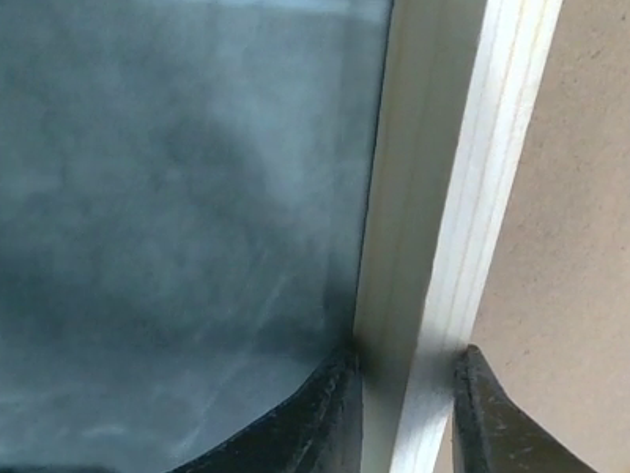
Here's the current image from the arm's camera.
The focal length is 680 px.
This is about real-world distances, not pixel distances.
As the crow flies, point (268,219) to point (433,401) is 6 cm.
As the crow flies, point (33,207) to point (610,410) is 23 cm.
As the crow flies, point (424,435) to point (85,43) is 10 cm.
